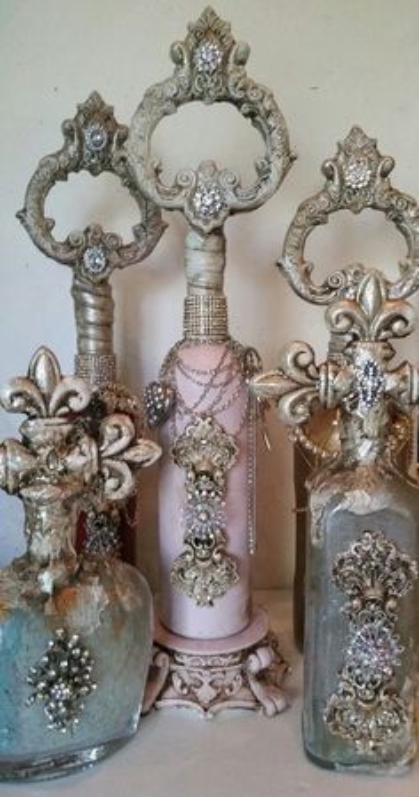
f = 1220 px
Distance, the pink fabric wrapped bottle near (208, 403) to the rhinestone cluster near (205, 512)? I get 8.0 cm.
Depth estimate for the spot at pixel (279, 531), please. Its depth is about 114.6 cm.
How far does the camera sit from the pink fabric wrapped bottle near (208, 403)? Around 89.0 cm.
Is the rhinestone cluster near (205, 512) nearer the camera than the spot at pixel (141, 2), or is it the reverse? The rhinestone cluster near (205, 512) is nearer.
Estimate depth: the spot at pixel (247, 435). Roughly 90.8 cm from the viewpoint.
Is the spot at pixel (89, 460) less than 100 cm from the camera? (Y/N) Y
